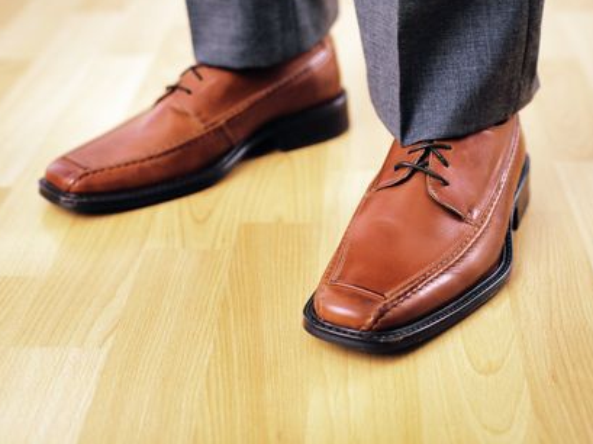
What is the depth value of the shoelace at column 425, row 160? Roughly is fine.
88 cm.
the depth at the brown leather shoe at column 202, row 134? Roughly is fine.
100 cm.
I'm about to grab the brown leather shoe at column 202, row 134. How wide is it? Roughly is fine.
9 cm.
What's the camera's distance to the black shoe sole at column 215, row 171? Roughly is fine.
102 cm.
